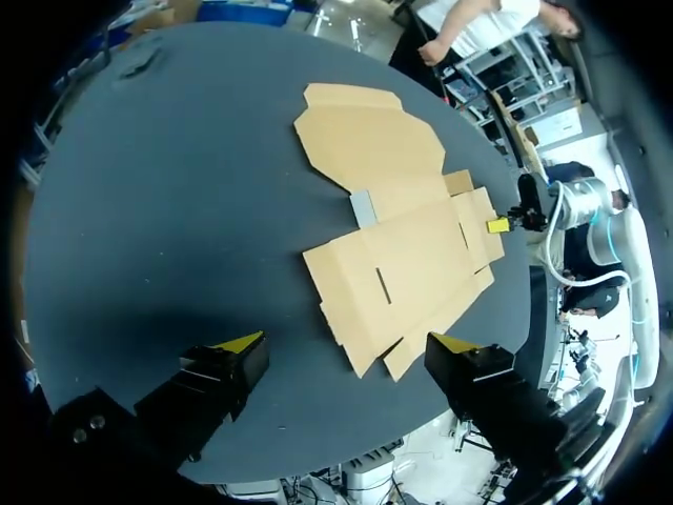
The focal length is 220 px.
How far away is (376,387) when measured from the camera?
22.6cm

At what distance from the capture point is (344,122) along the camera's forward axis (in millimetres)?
257

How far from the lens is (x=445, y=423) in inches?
52.61

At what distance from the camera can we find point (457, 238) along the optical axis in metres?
0.33

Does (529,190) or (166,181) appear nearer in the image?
(166,181)

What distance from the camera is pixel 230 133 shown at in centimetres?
18.3

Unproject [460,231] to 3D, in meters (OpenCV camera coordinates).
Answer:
(0.192, -0.047, 0.337)

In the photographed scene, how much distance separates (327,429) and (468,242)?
1.162 ft

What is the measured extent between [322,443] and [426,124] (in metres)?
0.54

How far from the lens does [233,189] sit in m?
0.18

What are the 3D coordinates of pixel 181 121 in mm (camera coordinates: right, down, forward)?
(-178, -150, 154)

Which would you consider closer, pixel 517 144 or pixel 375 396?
pixel 375 396

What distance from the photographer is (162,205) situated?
14.5 cm

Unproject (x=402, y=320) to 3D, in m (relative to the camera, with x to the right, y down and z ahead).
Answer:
(0.068, 0.074, 0.256)

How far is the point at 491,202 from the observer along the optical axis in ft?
1.50

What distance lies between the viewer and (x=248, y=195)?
189 mm

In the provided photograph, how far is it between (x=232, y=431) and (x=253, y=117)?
0.33 meters

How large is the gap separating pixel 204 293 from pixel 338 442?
215 mm

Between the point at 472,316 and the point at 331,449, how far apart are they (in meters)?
0.31

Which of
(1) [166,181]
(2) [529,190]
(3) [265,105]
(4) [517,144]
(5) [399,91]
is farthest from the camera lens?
(4) [517,144]

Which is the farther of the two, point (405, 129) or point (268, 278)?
point (405, 129)

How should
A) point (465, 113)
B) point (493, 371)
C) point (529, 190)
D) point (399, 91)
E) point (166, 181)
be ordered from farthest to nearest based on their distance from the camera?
point (465, 113), point (399, 91), point (529, 190), point (166, 181), point (493, 371)

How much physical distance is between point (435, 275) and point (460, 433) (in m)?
2.02
